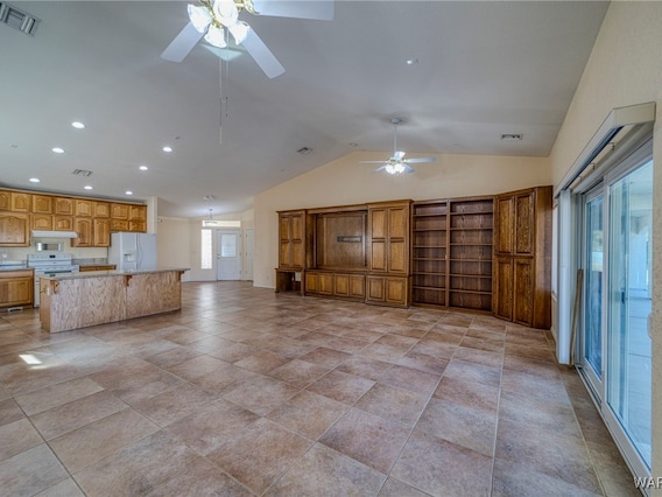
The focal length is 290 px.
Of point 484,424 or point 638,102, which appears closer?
point 638,102

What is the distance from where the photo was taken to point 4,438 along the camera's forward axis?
215 centimetres

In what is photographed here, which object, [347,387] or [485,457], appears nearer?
[485,457]

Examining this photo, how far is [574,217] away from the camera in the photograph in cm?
364

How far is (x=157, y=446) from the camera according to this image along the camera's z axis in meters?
2.07

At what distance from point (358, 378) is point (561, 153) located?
13.5ft

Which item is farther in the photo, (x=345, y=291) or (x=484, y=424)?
(x=345, y=291)

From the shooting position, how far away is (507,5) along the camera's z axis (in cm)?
220

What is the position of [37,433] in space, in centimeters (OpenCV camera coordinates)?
(-223, 141, 221)

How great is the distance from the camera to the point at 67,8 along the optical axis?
2607 mm

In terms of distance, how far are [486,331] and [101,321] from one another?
676cm

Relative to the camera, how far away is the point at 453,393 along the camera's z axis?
9.45ft

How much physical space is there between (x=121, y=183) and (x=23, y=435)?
6548 millimetres

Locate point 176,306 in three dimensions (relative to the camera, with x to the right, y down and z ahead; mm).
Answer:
(-3455, 1292, 6533)

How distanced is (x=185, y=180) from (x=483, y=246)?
7.28 m

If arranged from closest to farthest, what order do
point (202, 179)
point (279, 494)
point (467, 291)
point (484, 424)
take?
point (279, 494), point (484, 424), point (467, 291), point (202, 179)

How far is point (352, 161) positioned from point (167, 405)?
22.5 feet

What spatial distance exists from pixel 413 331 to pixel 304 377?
2.39 metres

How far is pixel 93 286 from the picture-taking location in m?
5.20

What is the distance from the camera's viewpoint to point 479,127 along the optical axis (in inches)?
179

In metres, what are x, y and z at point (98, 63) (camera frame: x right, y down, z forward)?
(-2.68, -2.12, 3.35)

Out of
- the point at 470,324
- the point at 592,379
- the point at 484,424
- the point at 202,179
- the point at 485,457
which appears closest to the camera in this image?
the point at 485,457

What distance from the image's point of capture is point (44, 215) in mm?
6911
